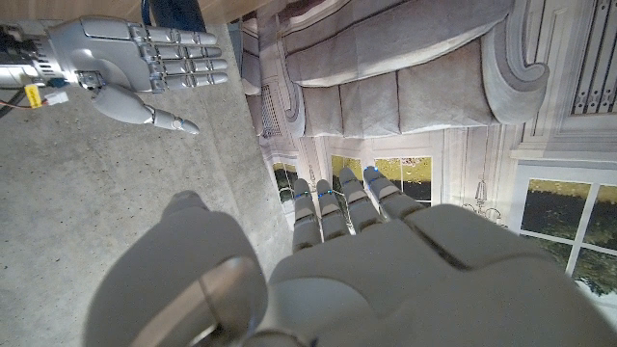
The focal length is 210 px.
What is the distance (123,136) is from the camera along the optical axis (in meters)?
0.600

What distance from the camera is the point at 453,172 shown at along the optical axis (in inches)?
21.54

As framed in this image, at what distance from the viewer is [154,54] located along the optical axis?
0.313 meters

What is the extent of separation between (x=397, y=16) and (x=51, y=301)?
1051mm

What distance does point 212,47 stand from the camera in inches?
14.52

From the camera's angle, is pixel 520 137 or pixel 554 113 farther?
pixel 520 137

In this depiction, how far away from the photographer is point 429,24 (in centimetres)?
45.2

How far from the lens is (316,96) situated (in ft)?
2.370

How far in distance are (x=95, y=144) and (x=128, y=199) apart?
157 millimetres

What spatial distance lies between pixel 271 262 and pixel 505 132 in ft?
3.458

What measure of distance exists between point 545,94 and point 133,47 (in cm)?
68.4

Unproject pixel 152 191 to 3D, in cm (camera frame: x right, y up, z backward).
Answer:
(-47.6, -3.3, -67.2)

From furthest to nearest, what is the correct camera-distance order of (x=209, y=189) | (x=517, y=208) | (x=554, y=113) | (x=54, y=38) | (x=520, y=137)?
(x=209, y=189) > (x=517, y=208) > (x=520, y=137) > (x=554, y=113) > (x=54, y=38)

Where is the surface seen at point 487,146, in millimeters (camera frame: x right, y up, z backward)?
(408, 70, -480)

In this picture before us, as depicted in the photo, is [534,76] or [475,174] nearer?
[534,76]

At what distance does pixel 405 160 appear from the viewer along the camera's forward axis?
59.6 centimetres

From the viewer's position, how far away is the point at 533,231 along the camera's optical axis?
0.480m

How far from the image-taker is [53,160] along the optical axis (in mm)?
507

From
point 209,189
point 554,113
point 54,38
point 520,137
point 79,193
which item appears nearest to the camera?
point 54,38

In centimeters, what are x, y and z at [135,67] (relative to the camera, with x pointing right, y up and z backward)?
(-24.0, 14.6, -30.4)

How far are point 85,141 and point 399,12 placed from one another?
0.808 metres

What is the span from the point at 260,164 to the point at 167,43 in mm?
668
